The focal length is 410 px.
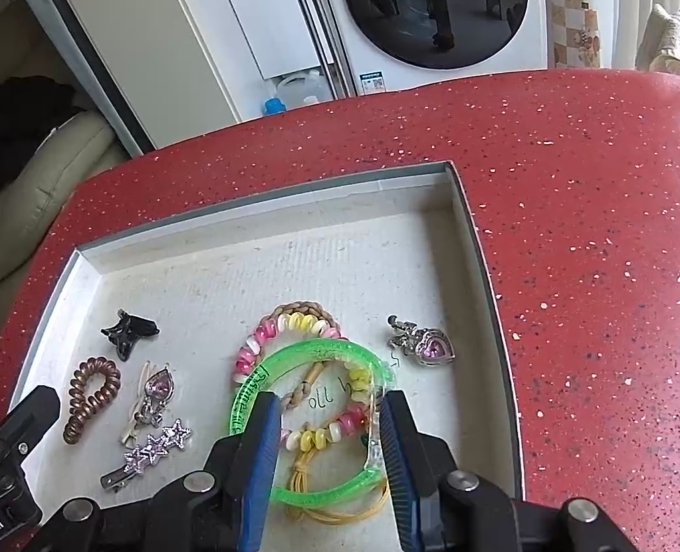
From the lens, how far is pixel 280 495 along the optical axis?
0.14 metres

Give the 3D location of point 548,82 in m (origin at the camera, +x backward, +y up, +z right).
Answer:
(-0.325, 0.189, 0.200)

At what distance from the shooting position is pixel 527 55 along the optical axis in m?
0.98

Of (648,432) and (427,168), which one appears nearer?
(648,432)

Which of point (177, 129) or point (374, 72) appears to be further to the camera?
point (374, 72)

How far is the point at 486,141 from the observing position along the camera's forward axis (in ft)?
0.94

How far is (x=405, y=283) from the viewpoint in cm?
21.9

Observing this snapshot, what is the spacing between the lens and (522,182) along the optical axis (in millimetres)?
250

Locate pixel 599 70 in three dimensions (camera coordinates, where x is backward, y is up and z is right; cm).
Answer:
(-32.3, 21.8, 27.0)

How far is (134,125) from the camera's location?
0.94 meters

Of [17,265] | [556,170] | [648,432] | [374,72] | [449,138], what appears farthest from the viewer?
[374,72]

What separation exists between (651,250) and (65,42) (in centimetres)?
115.7

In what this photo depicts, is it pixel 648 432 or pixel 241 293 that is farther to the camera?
pixel 241 293

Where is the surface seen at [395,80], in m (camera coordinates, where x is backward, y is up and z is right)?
(-1.099, 0.577, 0.164)

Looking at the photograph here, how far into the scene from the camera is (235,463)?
84 millimetres

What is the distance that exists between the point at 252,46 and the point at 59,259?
3.175 feet

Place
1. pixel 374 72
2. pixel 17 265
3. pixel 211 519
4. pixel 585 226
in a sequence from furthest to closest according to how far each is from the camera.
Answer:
pixel 374 72
pixel 17 265
pixel 585 226
pixel 211 519

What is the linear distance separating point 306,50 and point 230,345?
1.10 m

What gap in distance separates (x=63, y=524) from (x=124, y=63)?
102.5 cm

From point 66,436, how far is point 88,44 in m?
0.96

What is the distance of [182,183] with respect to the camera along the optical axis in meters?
0.36

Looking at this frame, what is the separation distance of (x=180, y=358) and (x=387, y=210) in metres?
0.15

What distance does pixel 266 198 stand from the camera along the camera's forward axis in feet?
0.82
